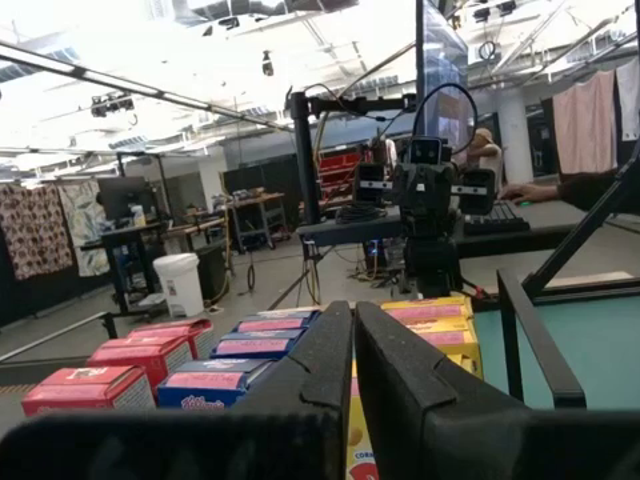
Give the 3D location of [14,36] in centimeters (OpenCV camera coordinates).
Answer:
(-199.0, -132.2, 276.0)

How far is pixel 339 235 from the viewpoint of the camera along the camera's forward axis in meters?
1.232

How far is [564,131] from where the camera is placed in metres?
4.292

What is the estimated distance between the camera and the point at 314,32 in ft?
14.144

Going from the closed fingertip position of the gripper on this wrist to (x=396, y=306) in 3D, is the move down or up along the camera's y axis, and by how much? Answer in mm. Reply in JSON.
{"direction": "down", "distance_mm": 31}

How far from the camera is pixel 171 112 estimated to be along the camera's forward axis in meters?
4.855

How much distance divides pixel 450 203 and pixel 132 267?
4.539 m

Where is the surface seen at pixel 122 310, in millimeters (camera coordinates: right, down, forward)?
(-1996, 706, 4298)

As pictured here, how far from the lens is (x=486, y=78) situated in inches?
171.04

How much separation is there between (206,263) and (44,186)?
7.636 ft

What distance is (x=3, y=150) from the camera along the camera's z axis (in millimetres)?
4502

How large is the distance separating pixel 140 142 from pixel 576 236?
5.025 metres

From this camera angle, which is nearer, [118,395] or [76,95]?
[118,395]

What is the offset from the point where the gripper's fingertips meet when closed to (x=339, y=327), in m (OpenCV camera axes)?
(-0.004, -0.002, -0.022)

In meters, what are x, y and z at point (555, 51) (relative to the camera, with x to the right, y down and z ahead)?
(2.313, -1.856, 4.268)

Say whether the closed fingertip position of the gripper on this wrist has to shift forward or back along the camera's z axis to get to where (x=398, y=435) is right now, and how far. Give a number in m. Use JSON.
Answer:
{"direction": "back", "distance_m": 0.041}

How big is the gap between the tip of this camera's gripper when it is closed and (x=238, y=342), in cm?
22.8

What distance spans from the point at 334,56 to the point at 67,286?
4097mm

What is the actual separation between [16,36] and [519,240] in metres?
3.267

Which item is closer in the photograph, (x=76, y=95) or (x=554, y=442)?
(x=554, y=442)

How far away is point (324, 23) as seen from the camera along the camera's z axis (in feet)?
14.142

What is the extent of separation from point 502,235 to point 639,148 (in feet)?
1.530

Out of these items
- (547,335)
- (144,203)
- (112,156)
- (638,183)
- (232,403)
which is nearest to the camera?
(547,335)

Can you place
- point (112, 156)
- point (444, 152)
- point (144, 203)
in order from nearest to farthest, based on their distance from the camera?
point (444, 152) → point (144, 203) → point (112, 156)

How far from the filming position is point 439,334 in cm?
27.2

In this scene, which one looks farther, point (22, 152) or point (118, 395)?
point (22, 152)

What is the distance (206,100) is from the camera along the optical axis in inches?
184.23
